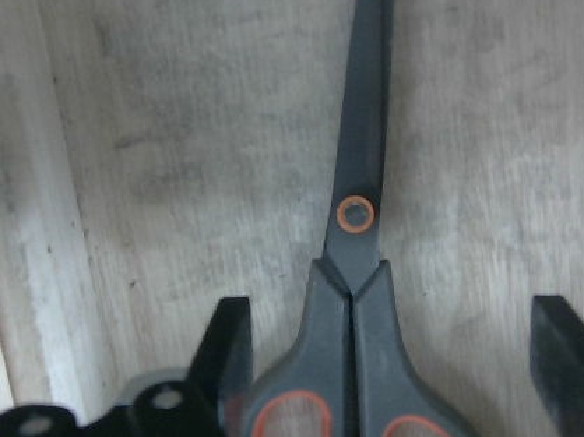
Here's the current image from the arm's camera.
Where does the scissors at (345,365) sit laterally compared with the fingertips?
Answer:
Left 12 mm.
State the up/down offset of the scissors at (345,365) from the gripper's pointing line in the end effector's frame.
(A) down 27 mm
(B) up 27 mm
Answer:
A
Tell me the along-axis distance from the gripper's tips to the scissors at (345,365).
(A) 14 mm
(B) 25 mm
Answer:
B
